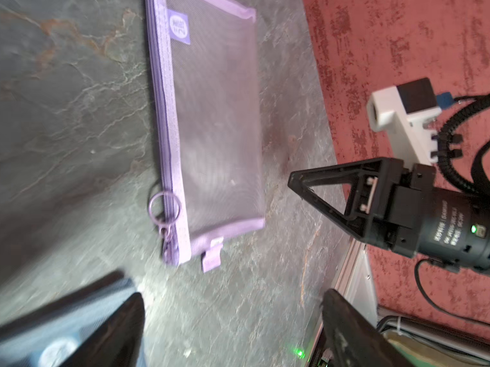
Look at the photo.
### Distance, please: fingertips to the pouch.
148 mm

